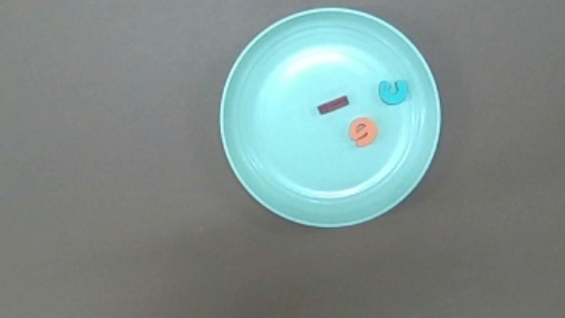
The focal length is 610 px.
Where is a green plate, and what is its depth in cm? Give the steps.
Position in the image: (326, 69)
Edges: (221, 117), (440, 117)
Size in pixels = 440 - 221 = 219 px
Real size ≈ 19.7 cm
Distance from the camera = focal length × real size / size in pixels = 610 × 19.7 / 219 = 54.9 cm
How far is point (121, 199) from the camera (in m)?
0.581
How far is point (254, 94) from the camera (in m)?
0.559
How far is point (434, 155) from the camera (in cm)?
56.7
